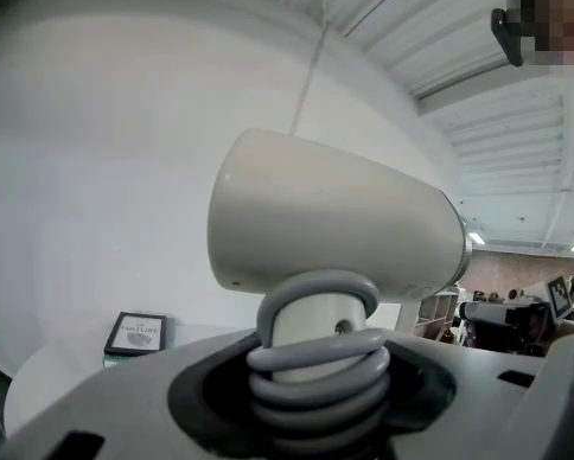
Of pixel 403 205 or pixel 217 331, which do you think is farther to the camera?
pixel 217 331

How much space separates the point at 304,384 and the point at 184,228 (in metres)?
0.676

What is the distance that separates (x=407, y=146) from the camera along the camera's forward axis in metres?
1.081

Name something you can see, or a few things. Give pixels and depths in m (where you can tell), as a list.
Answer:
- hair dryer (336,234): 0.077 m
- grey cord (318,357)

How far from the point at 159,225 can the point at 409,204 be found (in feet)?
2.368

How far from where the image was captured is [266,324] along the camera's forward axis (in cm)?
7.9

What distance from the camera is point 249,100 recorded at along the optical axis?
68.8 cm

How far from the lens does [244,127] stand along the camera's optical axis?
686 mm

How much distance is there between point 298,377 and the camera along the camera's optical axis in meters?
0.060

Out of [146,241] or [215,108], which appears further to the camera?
[215,108]

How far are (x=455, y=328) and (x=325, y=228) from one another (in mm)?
4345

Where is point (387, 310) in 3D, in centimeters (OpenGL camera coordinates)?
(63.9, -52.0, -97.7)

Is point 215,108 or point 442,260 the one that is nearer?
point 442,260

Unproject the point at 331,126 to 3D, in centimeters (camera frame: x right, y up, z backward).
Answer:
(21.4, 53.5, -83.0)

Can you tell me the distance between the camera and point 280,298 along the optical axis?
0.254 ft

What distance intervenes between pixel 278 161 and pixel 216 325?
0.739 meters

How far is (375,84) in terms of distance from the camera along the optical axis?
0.971 meters

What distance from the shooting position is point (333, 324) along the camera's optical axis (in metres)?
0.069
